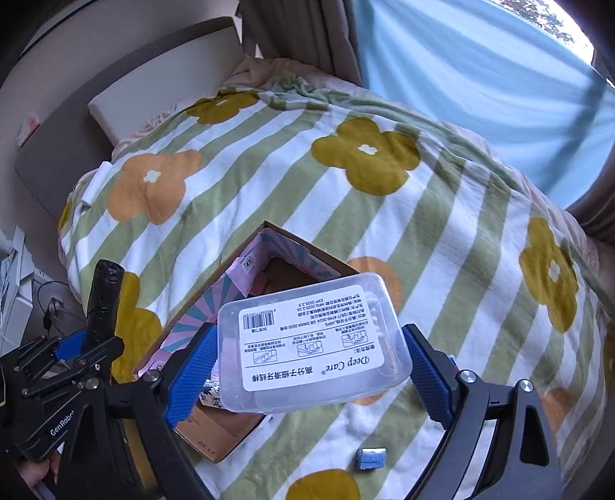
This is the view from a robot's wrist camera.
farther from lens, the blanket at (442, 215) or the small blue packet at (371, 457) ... blanket
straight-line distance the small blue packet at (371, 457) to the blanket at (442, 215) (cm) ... 45
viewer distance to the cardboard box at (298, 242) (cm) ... 34
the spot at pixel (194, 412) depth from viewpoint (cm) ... 27
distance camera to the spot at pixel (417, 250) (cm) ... 42
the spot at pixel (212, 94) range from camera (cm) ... 69
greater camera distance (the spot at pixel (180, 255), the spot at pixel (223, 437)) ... spot at pixel (180, 255)
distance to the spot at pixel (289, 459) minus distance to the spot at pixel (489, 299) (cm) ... -8
